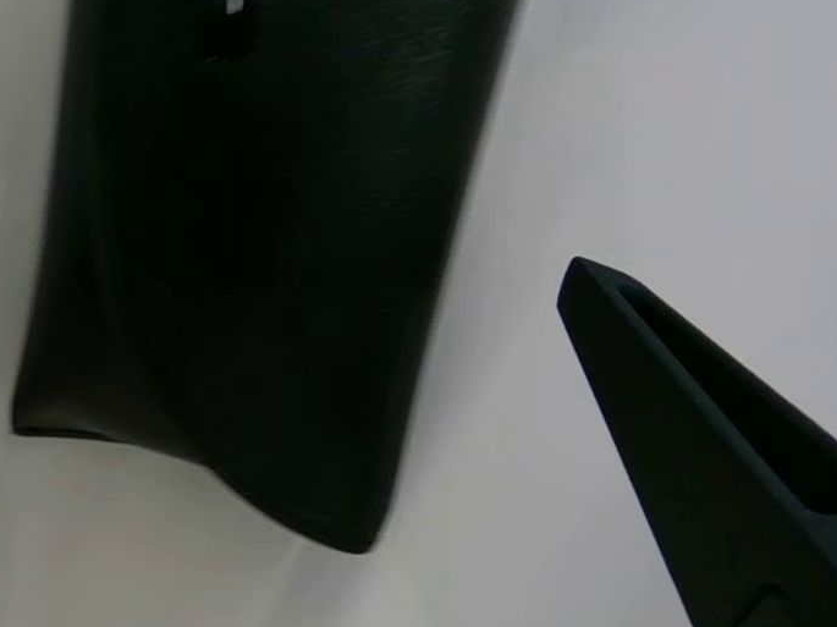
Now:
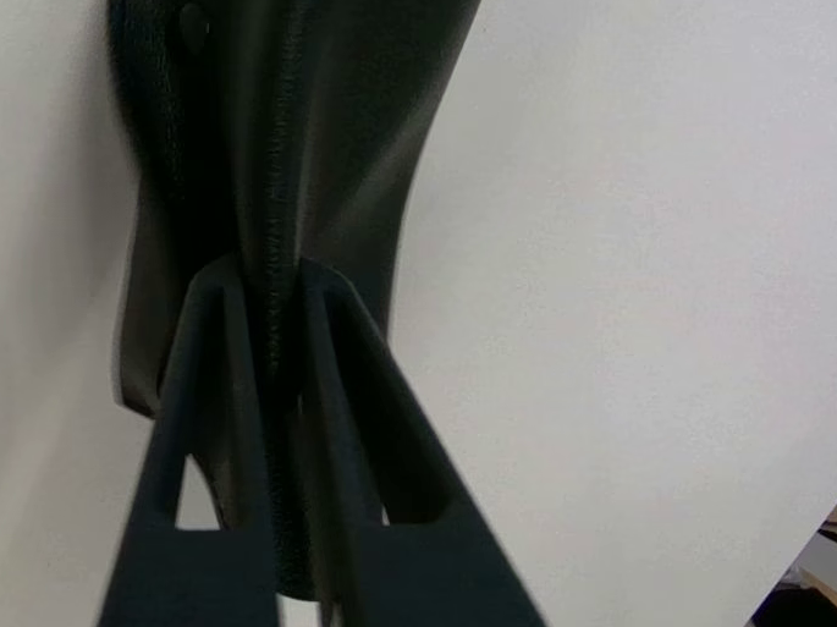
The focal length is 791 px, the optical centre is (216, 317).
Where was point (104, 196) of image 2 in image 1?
hidden
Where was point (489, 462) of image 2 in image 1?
[544, 530]
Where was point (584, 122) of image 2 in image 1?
[638, 158]
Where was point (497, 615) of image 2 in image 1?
on the gripper
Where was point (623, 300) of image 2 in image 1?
hidden
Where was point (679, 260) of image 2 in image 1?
[751, 295]
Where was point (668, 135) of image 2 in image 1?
[736, 159]
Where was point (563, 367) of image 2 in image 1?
hidden
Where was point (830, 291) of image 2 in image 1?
out of view
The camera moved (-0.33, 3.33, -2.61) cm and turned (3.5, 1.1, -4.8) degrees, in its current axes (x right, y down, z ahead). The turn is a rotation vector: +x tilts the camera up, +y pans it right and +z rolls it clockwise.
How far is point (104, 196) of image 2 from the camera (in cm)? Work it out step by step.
In image 1: hidden, so can't triangulate
Depth by eye ≈ 18.2 cm
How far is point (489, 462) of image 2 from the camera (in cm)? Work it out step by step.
In image 1: (544, 530)
Lens distortion: small
Corrected for the turn = (544, 530) rotated by (-3.5, -1.1, 4.8) degrees = (511, 607)
Disparity in y = 607 - 462 = 145 px
Pixels from centre = 607 - 317 = 290 px
Depth = (focal length * move down - pixels from centre * move ahead) / disparity = (791 * 3.33 - 290 * (-2.61)) / 145 = (2634.03 - (-756.9)) / 145 = 3390.93 / 145 = 23.4 cm
